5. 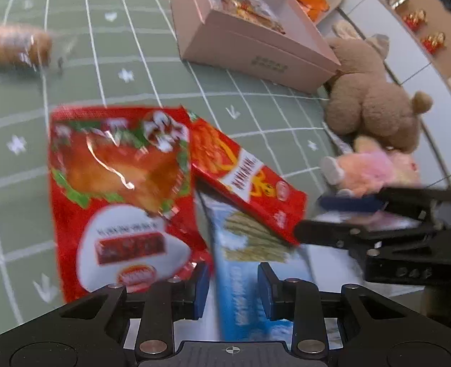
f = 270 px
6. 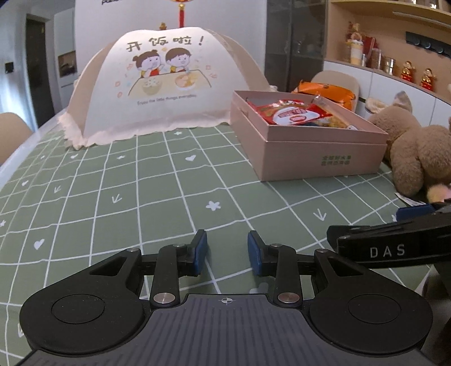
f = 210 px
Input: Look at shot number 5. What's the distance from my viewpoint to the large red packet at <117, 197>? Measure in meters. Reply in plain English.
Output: Roughly 0.152 m from the viewpoint.
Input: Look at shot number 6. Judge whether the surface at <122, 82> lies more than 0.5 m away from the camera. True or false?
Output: false
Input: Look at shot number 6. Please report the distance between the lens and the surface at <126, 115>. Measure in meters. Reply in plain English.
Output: The depth is 0.359 m.
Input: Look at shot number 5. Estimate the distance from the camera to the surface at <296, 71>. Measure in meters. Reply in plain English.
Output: The depth is 0.306 m.
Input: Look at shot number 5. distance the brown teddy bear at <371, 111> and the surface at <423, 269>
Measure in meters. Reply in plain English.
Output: Somewhere around 0.229 m.
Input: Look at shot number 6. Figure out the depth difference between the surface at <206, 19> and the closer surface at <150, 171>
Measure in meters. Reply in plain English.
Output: Close to 1.219 m.
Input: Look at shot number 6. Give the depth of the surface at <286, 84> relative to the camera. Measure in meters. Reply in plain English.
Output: 1.619 m.
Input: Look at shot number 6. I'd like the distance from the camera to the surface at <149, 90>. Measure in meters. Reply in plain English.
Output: Roughly 0.368 m.
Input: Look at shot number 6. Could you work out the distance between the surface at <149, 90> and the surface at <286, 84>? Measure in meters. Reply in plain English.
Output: Straight line: 1.582 m.
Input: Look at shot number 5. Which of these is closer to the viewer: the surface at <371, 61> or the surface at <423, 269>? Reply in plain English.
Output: Looks like the surface at <423, 269>.
